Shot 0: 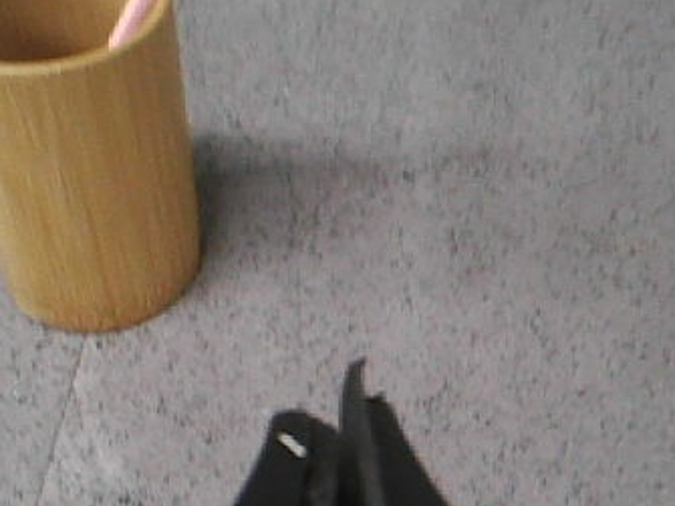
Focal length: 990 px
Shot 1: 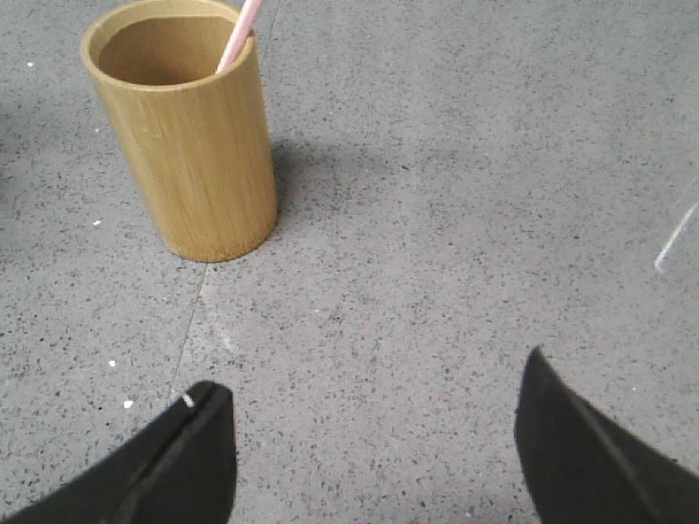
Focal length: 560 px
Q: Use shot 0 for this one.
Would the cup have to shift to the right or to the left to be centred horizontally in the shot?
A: right
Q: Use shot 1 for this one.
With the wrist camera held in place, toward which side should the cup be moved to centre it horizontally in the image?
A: right
